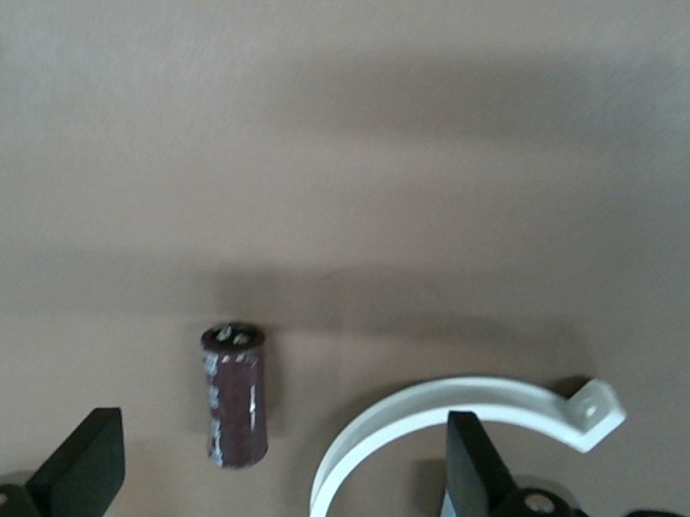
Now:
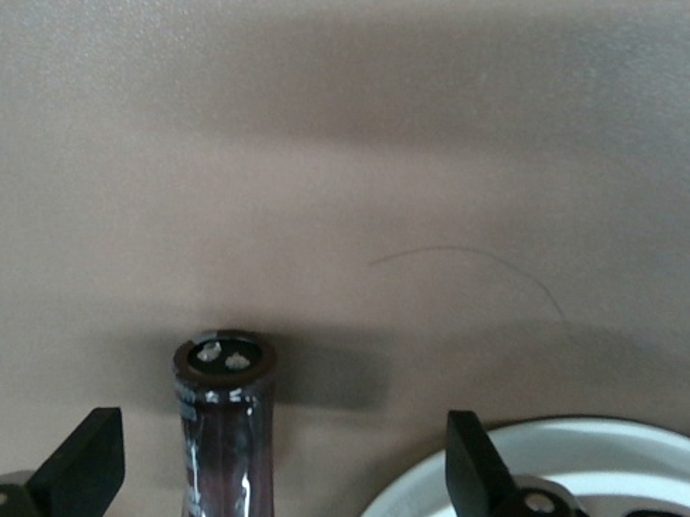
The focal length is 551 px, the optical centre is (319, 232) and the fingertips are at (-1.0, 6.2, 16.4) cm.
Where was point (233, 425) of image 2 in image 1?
[239, 377]
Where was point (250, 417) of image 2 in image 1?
[250, 371]
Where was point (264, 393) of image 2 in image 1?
[258, 357]
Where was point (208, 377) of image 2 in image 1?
[223, 348]
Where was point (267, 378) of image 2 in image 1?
[260, 347]
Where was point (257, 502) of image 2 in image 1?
[256, 429]
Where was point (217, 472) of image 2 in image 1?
[230, 407]
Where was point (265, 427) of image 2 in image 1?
[259, 379]
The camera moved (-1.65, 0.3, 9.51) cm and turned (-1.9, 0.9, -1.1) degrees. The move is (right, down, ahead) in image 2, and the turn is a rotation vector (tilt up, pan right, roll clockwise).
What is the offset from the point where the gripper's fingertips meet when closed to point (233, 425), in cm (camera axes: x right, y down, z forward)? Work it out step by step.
In image 1: (239, 377)
Lens distortion: small
Corrected for the turn = (239, 377) rotated by (1.9, -0.9, 1.1) degrees = (228, 356)
Parallax in y = 356 - 425 = -69 px
Pixels from centre = 356 - 232 = 124 px
Depth = (focal length * move down - pixels from centre * move ahead) / parallax = (551 * 0.3 - 124 * 9.51) / (-69) = (165.3 - 1179.24) / (-69) = -1013.94 / (-69) = 14.7 cm
Right of the camera = (x - centre x) * depth / focal length = (233 - 319) * 14.7 / 551 = -2.3 cm
Down from the camera = (y - centre y) * depth / focal length = (425 - 232) * 14.7 / 551 = 5.1 cm
Offset = (right, down, depth) - fingertips = (-2.3, 5.1, 14.7) - (-1.0, 6.2, 16.4) = (-1.3, -1.1, -1.7) cm
Between the fingers? maybe
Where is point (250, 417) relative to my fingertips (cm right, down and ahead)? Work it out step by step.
In image 1: (250, 371)
Lens distortion: small
Corrected for the turn = (250, 371) rotated by (1.9, -0.9, 1.1) degrees = (239, 351)
Parallax in y = 351 - 417 = -66 px
Pixels from centre = 351 - 232 = 119 px
Depth = (focal length * move down - pixels from centre * move ahead) / parallax = (551 * 0.3 - 119 * 9.51) / (-66) = (165.3 - 1131.69) / (-66) = -966.39 / (-66) = 14.6 cm
Right of the camera = (x - centre x) * depth / focal length = (250 - 319) * 14.6 / 551 = -1.8 cm
Down from the camera = (y - centre y) * depth / focal length = (417 - 232) * 14.6 / 551 = 4.9 cm
Offset = (right, down, depth) - fingertips = (-1.8, 4.9, 14.6) - (-1.0, 6.2, 16.4) = (-0.8, -1.3, -1.8) cm
Between the fingers? maybe
